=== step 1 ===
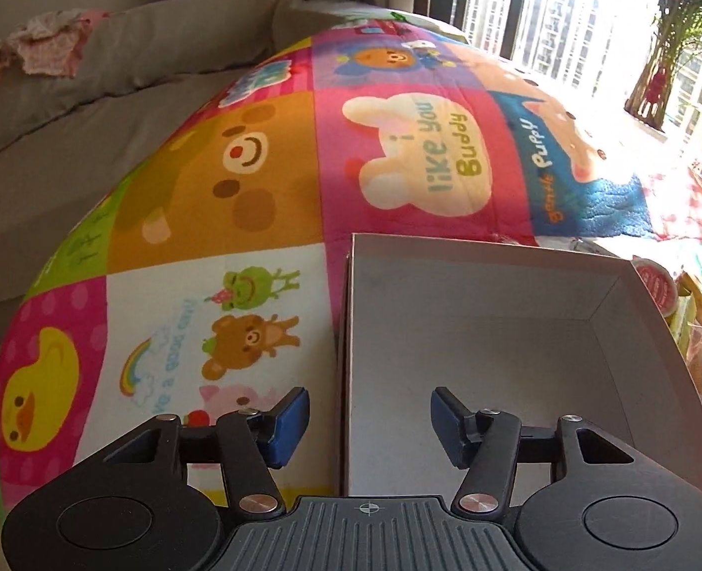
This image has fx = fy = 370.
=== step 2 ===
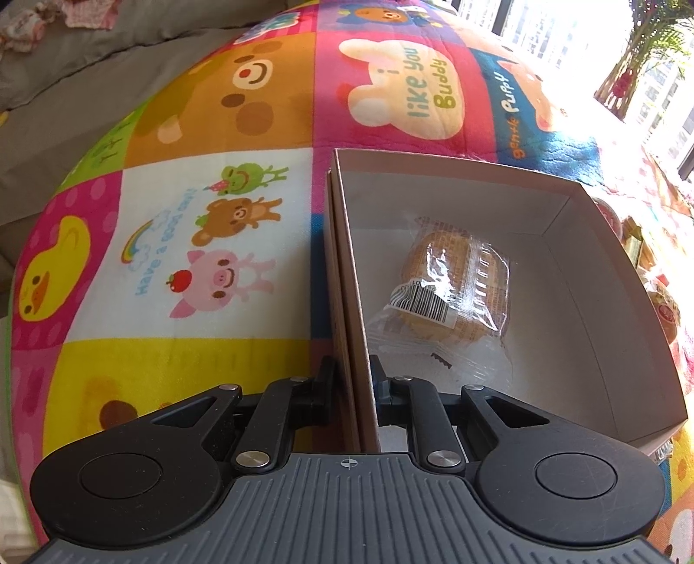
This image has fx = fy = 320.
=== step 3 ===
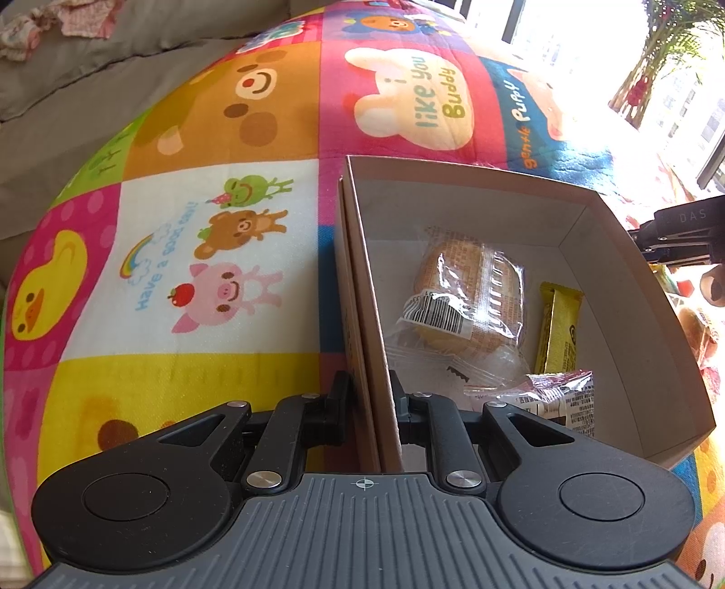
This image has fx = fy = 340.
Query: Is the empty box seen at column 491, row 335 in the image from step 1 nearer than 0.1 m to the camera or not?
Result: No
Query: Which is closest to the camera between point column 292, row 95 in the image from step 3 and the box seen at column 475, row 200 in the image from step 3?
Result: The box seen at column 475, row 200 in the image from step 3
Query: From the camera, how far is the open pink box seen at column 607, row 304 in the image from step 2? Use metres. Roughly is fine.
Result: ~0.17 m
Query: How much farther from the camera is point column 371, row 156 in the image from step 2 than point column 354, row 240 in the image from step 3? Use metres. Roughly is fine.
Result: 0.03 m
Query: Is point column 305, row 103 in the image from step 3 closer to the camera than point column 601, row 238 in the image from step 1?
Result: Yes
